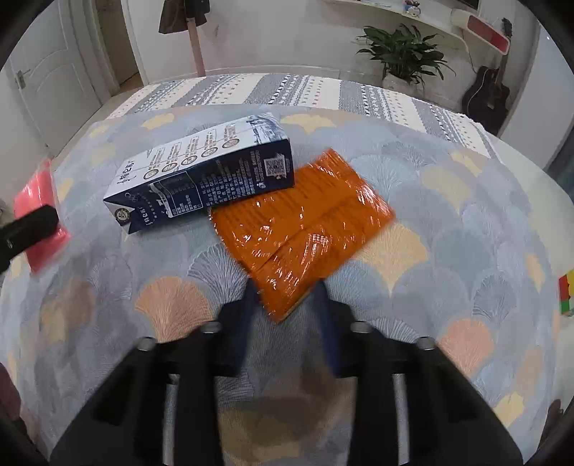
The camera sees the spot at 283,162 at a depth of 13 cm.
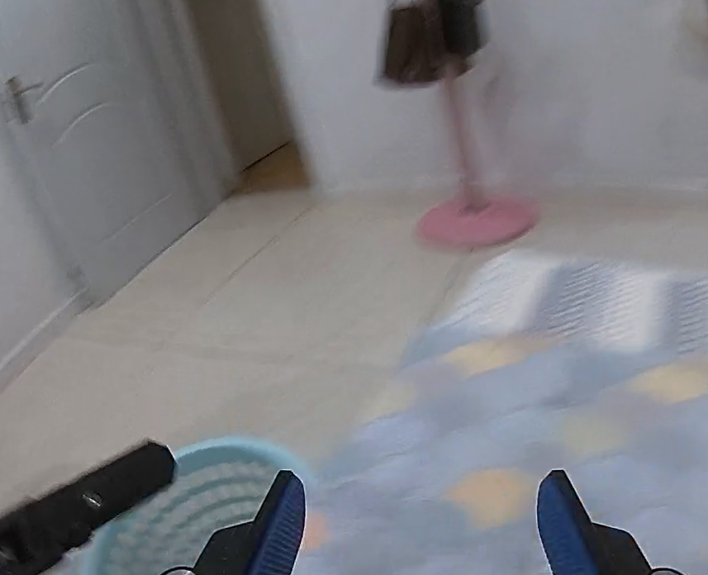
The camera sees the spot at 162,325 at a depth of 158 cm.
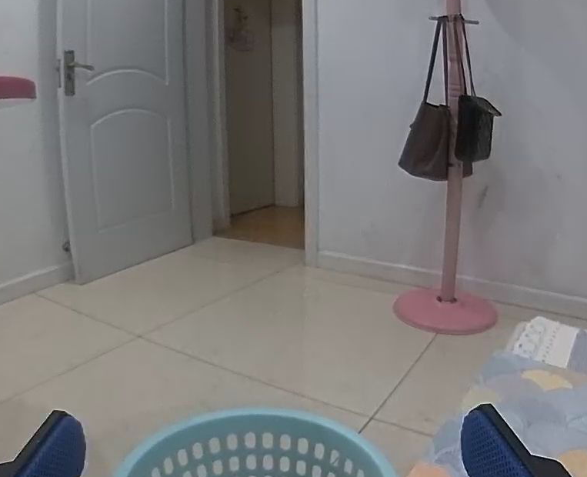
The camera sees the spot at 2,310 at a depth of 161 cm.
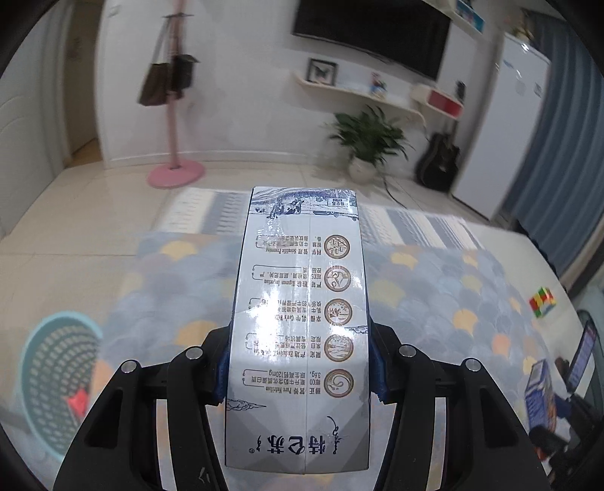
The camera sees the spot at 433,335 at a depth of 27 cm.
